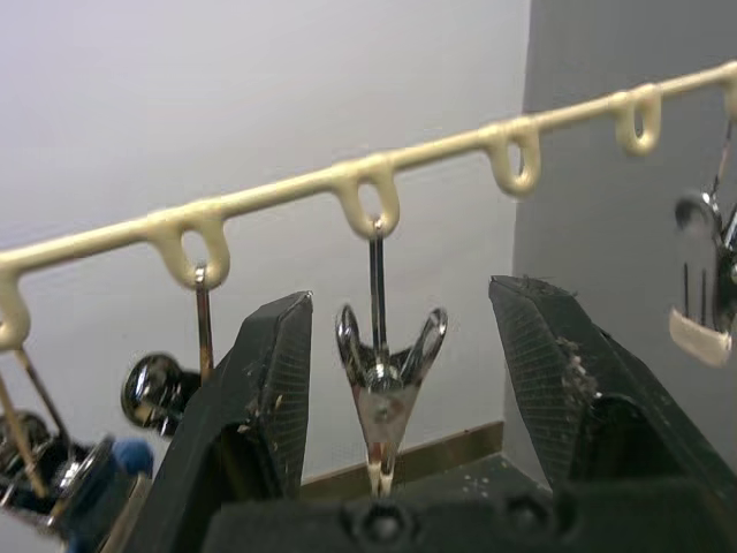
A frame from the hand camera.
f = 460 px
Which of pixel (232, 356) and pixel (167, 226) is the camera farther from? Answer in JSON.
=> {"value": "pixel (167, 226)"}
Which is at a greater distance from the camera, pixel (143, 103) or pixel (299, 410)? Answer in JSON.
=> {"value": "pixel (143, 103)"}
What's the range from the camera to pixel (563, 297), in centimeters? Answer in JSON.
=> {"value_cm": 8}
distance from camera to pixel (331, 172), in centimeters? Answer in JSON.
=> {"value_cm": 11}
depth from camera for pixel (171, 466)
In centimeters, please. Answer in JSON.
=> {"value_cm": 6}
